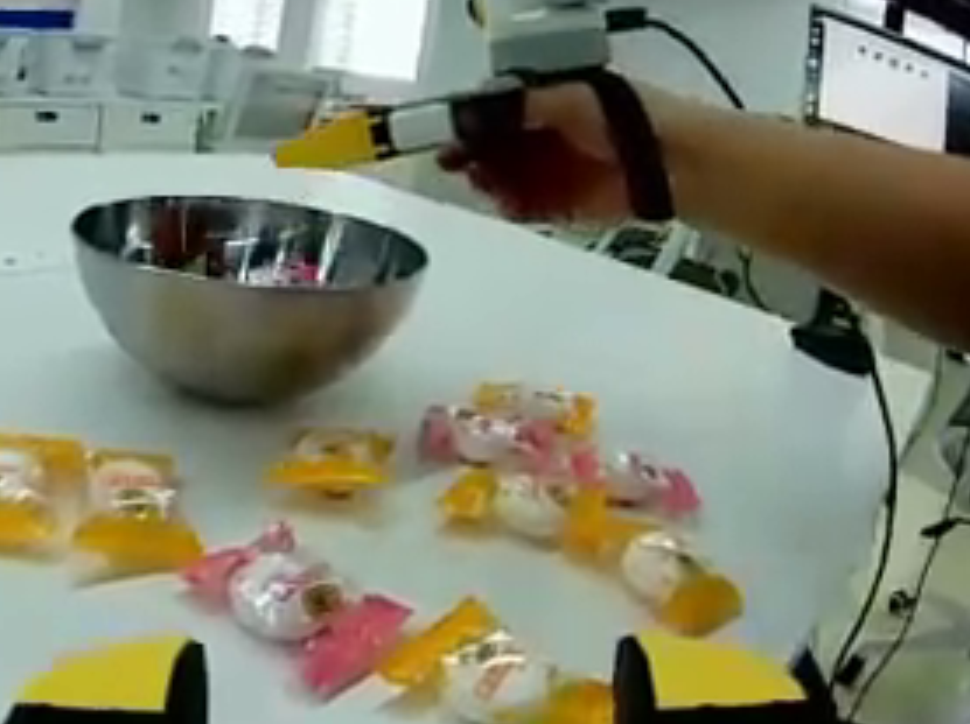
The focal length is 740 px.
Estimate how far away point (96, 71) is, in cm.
236.9
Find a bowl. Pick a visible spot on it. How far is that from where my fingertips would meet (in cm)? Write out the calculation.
Where the fingertips would meet: at (396, 577), depth ≈ 12.4 cm
Bowl: at (243, 299), depth ≈ 31.5 cm
Ahead = object depth − fingertip depth = 31.5 − 12.4 = 19.1 cm
Right of the fingertips ≈ -7.0 cm
Down from the fingertips ≈ -4.8 cm
Distance = √(ahead² + right² + down²) = √(19.1² + (-7.0)² + (-4.8)²) = 20.9 cm
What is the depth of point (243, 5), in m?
5.993
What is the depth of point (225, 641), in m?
0.224
